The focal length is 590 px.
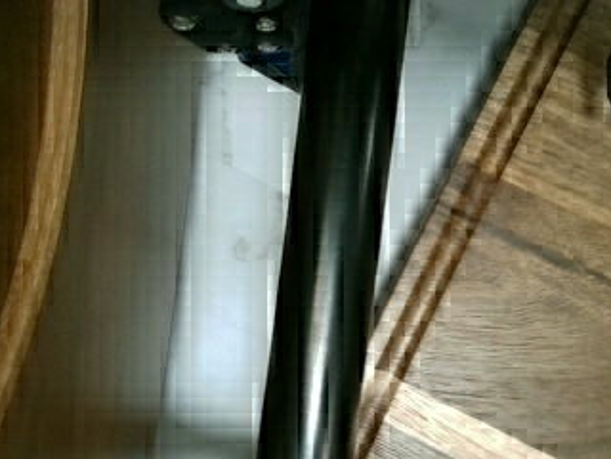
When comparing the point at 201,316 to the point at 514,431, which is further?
the point at 201,316

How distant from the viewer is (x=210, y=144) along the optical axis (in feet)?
0.69

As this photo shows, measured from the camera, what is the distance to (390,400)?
7.51 inches

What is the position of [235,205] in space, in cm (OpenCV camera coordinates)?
(-2.4, -0.8, 20.9)

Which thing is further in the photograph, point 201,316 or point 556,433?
point 201,316

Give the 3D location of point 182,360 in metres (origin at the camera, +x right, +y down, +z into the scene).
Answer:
(-0.043, 0.046, 0.211)

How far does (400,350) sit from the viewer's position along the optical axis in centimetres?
19.0

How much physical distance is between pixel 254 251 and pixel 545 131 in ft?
0.35

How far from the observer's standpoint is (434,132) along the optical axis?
202 millimetres

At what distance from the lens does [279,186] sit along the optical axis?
20.8cm

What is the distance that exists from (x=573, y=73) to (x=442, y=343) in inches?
3.80

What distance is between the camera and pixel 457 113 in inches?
7.92

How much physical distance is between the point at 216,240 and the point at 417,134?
7.9cm

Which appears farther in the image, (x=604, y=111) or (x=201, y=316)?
(x=201, y=316)

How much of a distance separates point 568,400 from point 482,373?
0.094 ft

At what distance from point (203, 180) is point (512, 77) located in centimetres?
11.0

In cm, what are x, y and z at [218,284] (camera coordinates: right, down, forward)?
(-3.0, 1.9, 21.0)

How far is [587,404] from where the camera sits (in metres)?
0.18

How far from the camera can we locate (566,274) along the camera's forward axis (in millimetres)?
185

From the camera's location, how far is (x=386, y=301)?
0.19 metres

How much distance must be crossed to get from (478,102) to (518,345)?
83mm
